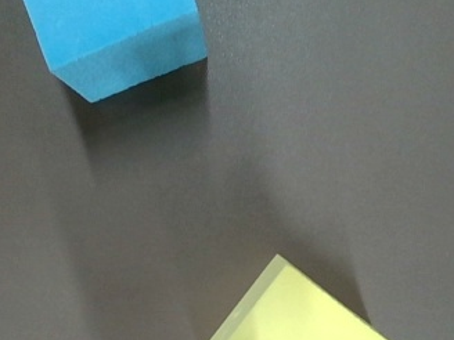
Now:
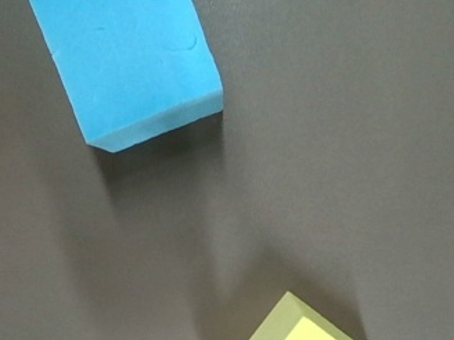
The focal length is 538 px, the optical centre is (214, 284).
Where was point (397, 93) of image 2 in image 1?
[396, 38]
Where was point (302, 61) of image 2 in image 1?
[292, 4]
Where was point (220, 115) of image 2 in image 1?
[204, 62]
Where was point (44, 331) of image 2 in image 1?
[16, 295]
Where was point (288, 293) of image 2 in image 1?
[278, 256]
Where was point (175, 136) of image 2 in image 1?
[156, 85]
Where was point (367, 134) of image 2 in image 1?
[363, 83]
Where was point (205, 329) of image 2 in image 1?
[188, 296]
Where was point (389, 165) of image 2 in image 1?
[388, 116]
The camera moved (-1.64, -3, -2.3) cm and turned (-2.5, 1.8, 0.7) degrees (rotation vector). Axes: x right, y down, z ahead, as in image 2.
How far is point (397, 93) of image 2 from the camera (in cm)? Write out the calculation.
In image 1: (396, 38)
Lens distortion: small
Without the rotation = (396, 38) rotated by (2.5, -1.8, -0.7) degrees = (378, 10)
Shift in y = 10 - 93 = -83 px
Pixels from centre = 10 - 284 = -274 px
Depth = (focal length * move down - pixels from centre * move ahead) / shift = (538 * (-3) - (-274) * (-2.3)) / (-83) = (-1614 - 630.2) / (-83) = -2244.2 / (-83) = 27.0 cm
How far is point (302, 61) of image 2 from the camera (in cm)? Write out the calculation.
In image 1: (292, 4)
Lens distortion: small
Without the rotation = (292, 4) rotated by (2.5, -1.8, -0.7) degrees = (273, -26)
Shift in y = -26 - 61 = -87 px
Pixels from centre = -26 - 284 = -310 px
Depth = (focal length * move down - pixels from centre * move ahead) / shift = (538 * (-3) - (-310) * (-2.3)) / (-87) = (-1614 - 713) / (-87) = -2327 / (-87) = 26.7 cm
